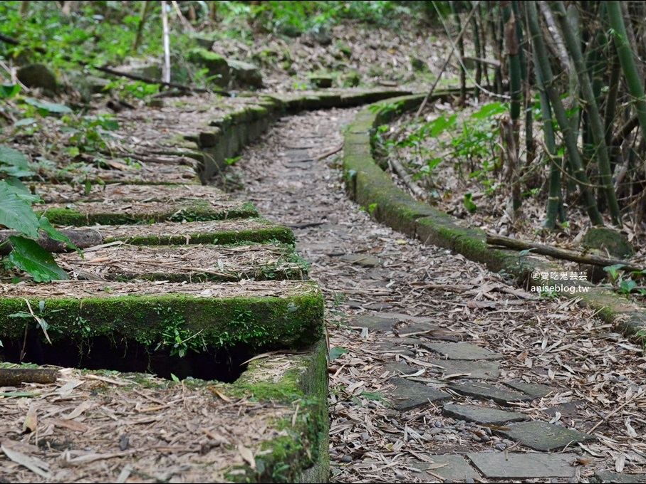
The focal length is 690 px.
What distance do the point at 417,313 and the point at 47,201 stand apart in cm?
167

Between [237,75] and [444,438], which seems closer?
[444,438]

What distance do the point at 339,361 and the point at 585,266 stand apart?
1.55m

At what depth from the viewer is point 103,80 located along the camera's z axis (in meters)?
6.48

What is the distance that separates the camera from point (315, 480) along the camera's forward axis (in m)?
1.30

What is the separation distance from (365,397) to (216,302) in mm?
758

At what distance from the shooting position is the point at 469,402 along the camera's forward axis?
7.32 ft

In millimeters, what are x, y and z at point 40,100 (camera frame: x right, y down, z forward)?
(-2011, -1008, 4921)

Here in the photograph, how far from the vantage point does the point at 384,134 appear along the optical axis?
754 cm

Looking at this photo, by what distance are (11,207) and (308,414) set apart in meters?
1.04

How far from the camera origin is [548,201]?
3.77 m

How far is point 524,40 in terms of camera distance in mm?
3943

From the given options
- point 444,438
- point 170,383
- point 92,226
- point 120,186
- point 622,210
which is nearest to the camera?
point 170,383

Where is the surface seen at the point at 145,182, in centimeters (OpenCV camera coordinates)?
(-88, -30, 344)

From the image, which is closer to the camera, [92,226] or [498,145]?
[92,226]

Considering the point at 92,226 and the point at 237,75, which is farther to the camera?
the point at 237,75

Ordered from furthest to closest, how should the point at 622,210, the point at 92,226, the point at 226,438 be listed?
the point at 622,210, the point at 92,226, the point at 226,438

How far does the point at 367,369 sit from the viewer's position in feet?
7.88

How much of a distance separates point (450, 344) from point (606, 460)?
0.84m

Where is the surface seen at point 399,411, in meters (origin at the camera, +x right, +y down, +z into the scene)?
(0.24, 0.53, 2.14)

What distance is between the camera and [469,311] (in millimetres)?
3050

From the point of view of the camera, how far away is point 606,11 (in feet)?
11.8

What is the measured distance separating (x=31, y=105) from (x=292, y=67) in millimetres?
7237
